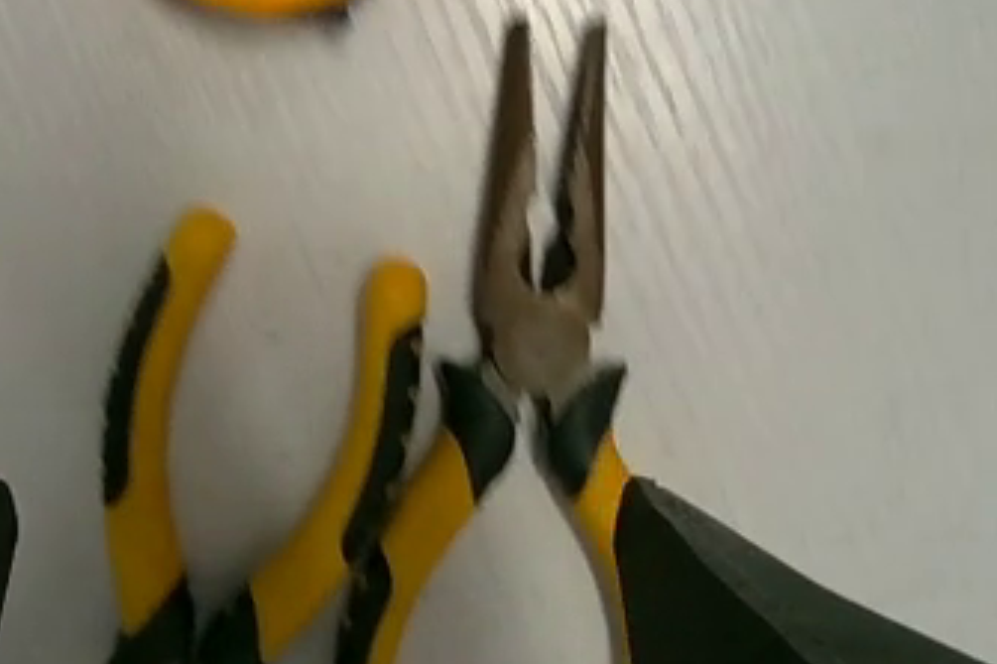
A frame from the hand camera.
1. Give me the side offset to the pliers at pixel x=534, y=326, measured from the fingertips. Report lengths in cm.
right: 3.8 cm
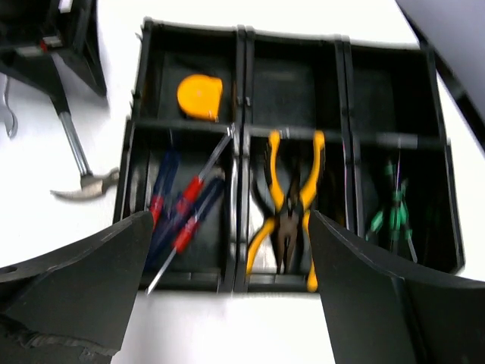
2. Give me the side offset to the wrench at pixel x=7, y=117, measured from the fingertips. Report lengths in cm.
left: 29.5 cm
